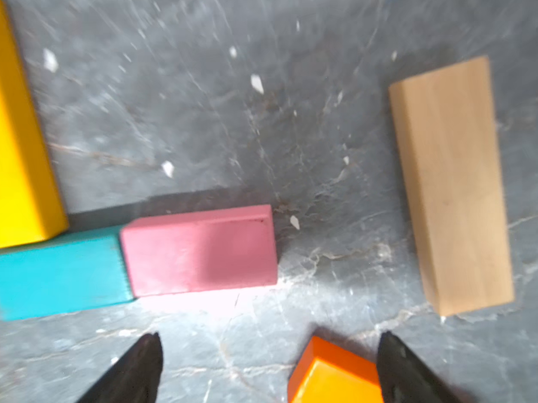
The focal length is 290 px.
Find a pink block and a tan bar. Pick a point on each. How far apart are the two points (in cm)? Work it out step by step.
Pink block: pixel (199, 249), depth ≈ 11.6 cm
Tan bar: pixel (452, 183), depth ≈ 10.8 cm
Offset in the image plane ≈ 10.0 cm
Depth offset = 11.6 - 10.8 = 0.8 cm
Straight-line distance = √(offset in the image plane² + depth offset²) = √(10.0² + 0.8²) = 10.0 cm
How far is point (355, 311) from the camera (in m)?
0.14
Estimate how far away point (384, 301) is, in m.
0.13
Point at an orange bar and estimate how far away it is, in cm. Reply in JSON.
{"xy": [332, 389], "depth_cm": 12.7}
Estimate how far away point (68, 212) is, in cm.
13.0
